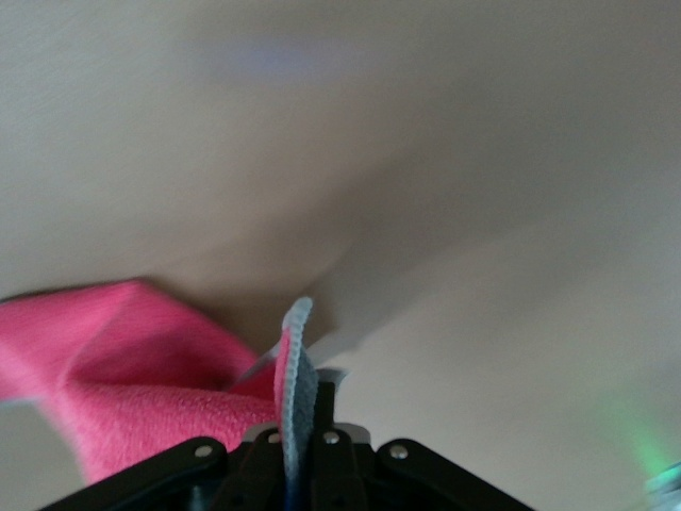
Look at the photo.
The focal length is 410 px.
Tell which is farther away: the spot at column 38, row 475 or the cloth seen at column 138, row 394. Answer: spot at column 38, row 475
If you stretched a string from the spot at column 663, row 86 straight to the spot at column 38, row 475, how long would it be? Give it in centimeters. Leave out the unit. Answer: 43.4
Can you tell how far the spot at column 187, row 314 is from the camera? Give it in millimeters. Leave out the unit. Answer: 219
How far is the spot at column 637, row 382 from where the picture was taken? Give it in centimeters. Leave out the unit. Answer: 34.3
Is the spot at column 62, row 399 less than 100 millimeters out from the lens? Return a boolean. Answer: false
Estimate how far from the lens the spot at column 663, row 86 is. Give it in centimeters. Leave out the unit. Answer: 21.3
